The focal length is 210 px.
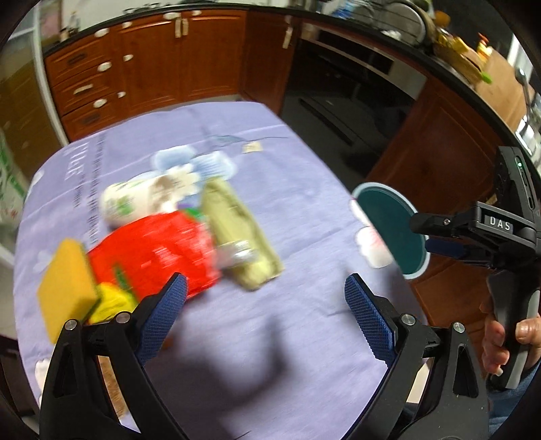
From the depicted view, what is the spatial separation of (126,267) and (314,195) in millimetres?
260

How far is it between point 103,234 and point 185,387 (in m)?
0.210

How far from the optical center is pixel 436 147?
0.406 m

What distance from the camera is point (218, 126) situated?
1.198 ft

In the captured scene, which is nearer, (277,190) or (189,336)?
(189,336)

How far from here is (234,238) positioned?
0.204 metres

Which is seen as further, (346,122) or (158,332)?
(346,122)

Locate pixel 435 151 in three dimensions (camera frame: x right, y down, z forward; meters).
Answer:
(0.481, -0.193, 0.412)

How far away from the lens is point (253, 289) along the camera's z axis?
0.215 m

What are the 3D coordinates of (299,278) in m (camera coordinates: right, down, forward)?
(0.040, 0.066, 0.230)

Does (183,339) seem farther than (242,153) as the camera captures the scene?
No

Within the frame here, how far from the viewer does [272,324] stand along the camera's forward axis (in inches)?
7.76

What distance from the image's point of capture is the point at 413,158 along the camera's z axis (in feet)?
1.612

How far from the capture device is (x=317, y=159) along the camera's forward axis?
1.162 ft

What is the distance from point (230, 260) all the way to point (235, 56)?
55.29 inches

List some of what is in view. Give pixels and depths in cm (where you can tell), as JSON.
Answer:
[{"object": "flat olive-beige packet", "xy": [240, 234], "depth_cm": 20.9}, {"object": "lilac flower-printed tablecloth", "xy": [297, 190], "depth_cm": 30.4}, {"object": "yellow-orange sponge-like block", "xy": [65, 287]}, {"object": "crumpled red plastic wrapper", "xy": [151, 249], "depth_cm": 15.1}]

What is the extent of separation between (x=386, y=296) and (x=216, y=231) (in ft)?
0.760

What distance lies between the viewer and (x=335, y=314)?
21.1cm
